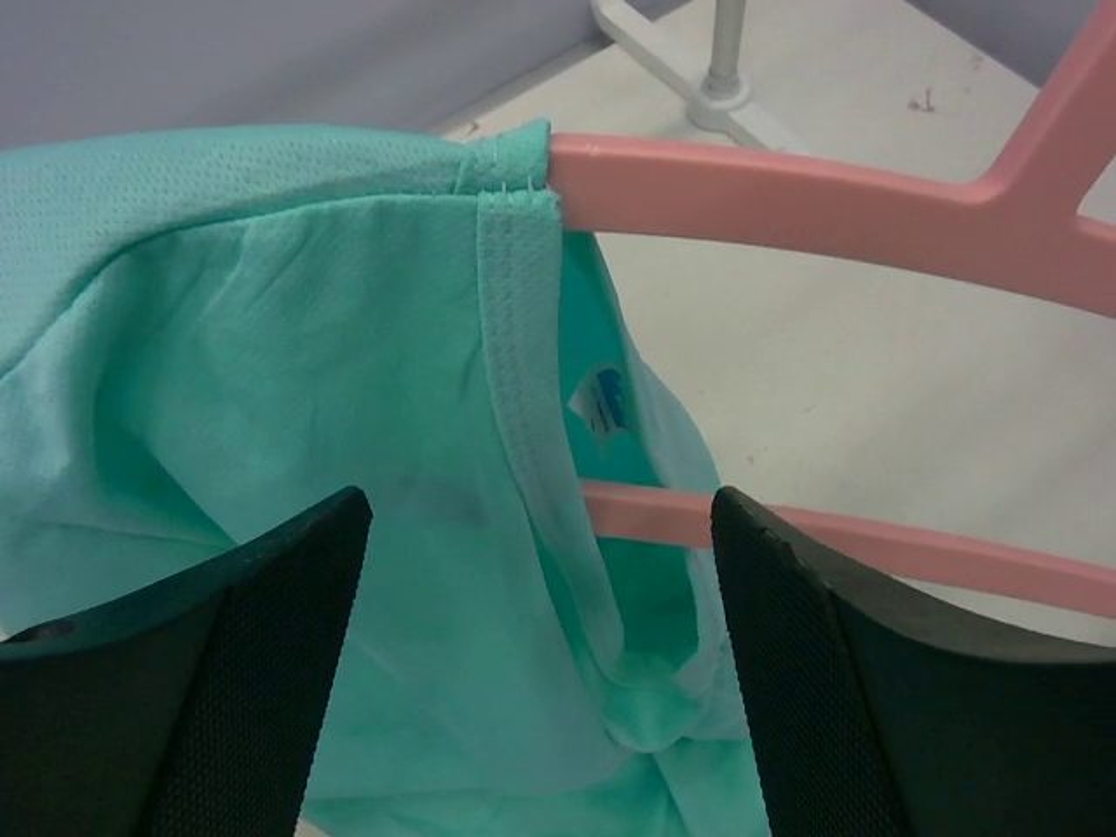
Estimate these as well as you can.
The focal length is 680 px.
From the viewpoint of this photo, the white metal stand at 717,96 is six hundred twenty-four millimetres away.
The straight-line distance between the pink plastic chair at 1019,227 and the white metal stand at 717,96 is five hundred seventy-three millimetres.
